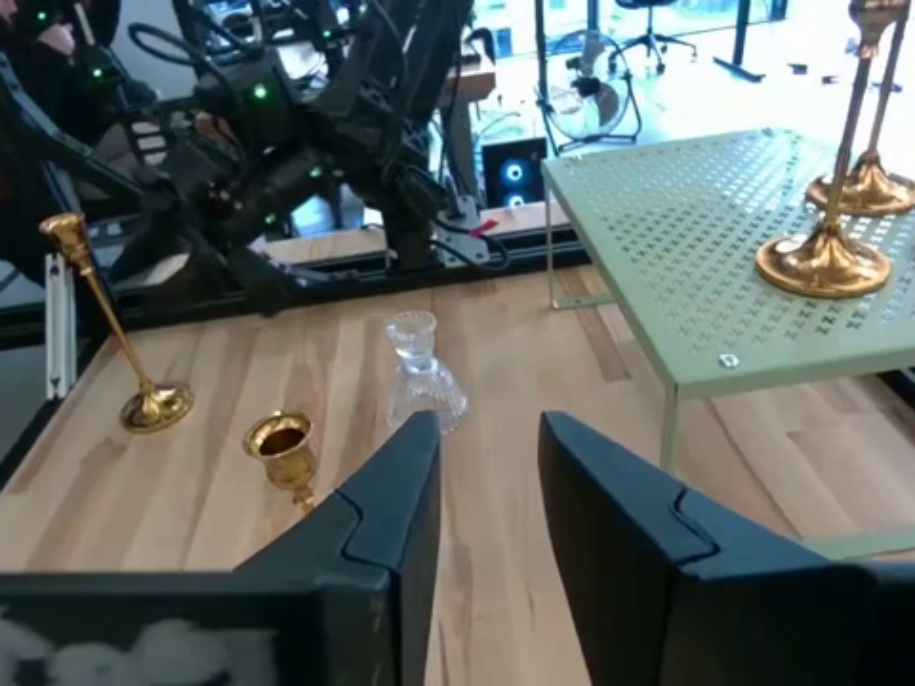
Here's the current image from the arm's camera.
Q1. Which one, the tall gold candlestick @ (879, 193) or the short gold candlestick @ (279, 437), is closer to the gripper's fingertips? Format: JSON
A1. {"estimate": "short gold candlestick"}

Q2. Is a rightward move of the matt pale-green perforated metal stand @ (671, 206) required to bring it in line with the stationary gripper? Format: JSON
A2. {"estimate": false}

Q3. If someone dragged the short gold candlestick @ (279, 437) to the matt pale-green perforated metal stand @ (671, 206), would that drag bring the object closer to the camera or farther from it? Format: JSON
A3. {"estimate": "farther"}

